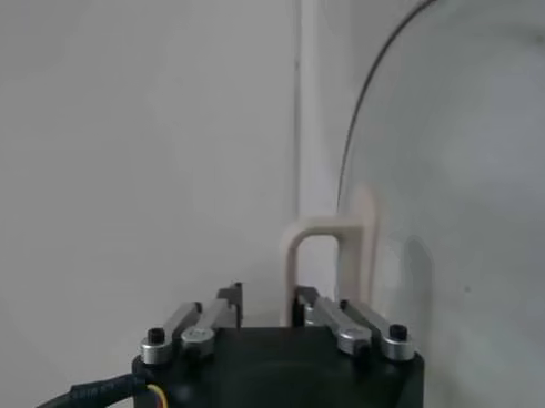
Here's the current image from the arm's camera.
What's the z-distance of pixel <143, 144> from the camera? [meters]
0.530 m.
Depth ordering question: pixel <72, 91> in front of pixel <79, 296> relative to the camera?
Yep.
How much distance separates the camera from pixel <147, 70>? [meters]
0.504 m.
distance from pixel <46, 232> to pixel <213, 139>? [meters]
0.301 m.
Can you tell how far pixel <46, 232> is from the camera? [meters]
0.543 m.
